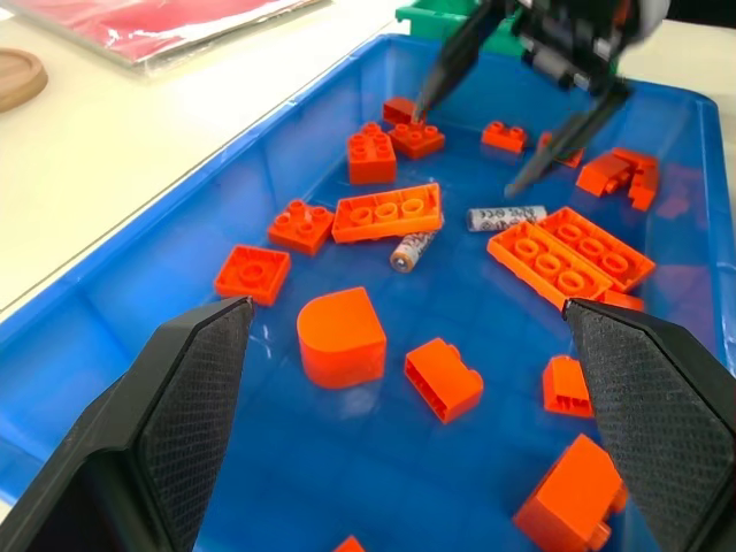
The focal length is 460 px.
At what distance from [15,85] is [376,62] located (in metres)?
0.300

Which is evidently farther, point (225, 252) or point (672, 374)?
point (225, 252)

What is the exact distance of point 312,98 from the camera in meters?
0.261

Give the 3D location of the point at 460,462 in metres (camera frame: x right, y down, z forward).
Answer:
(0.036, 0.071, 0.175)

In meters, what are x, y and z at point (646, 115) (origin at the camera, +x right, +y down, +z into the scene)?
(0.178, -0.106, 0.286)

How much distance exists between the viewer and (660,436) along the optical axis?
69 mm

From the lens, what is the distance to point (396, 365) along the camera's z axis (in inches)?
8.02

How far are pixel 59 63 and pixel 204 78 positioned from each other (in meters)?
0.146

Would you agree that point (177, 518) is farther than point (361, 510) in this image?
No

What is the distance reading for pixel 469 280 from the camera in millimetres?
238

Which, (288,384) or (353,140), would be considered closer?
(288,384)

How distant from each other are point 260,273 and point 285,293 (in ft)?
0.053

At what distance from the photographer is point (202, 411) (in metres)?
0.073

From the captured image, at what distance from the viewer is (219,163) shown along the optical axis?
0.685ft

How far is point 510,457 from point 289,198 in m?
0.178

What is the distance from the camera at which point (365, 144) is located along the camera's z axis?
0.295 m

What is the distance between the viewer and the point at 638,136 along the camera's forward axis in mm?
294

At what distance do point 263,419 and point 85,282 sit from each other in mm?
85

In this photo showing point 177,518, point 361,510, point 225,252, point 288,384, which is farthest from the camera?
point 225,252

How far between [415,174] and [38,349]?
0.227 m

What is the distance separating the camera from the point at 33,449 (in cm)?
14.8

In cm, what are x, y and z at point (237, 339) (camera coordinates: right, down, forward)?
(-2.6, 1.2, 9.1)

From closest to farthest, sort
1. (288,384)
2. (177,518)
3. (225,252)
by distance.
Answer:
1. (177,518)
2. (288,384)
3. (225,252)
